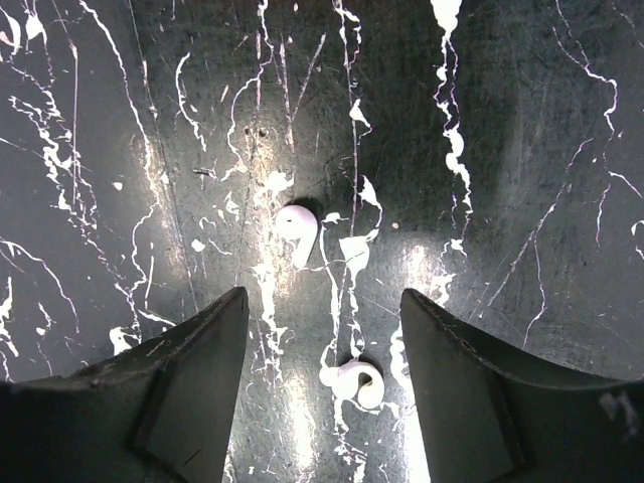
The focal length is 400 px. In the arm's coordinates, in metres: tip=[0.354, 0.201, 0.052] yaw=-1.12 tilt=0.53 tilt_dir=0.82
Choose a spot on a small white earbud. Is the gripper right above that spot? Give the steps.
Small white earbud: pixel (296, 223)
Where the gripper would land: (340, 254)
Error right in the picture ~ -0.019 m
Error up in the picture ~ 0.017 m
Picture right, in the arm's axes = (cos(yaw), sin(yaw)) = (cos(-1.12), sin(-1.12)) = (0.436, -0.900)
Picture up, in the arm's axes = (-sin(yaw), cos(yaw)) = (0.900, 0.436)
Move = error right * picture right + error up * picture up = -0.019 * (0.436, -0.900) + 0.017 * (0.900, 0.436) = (0.007, 0.025) m
Goal = tip + move = (0.354, 0.201) + (0.007, 0.025) = (0.361, 0.226) m
Length of the move = sqrt(0.007**2 + 0.025**2) = 0.026 m
Lined up (within 0.02 m)? 0.026 >= 0.02, so no
